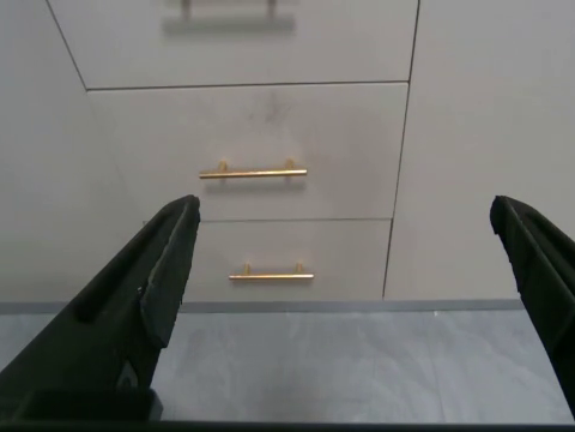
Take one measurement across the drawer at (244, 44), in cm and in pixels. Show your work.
Actual span ~ 40.4 cm
Edge pixels: (68, 44), (411, 44)
Span in the image = 411 - 68 = 343 px
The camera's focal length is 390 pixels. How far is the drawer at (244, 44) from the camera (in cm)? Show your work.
Distance = focal length * actual span / span in the image = 390 * 40.4 / 343 = 45.9 cm
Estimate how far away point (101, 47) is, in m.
0.463
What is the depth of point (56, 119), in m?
0.532
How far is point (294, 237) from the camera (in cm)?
68.8
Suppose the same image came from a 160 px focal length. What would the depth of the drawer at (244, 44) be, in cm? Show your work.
Distance = focal length * actual span / span in the image = 160 * 40.4 / 343 = 18.8 cm
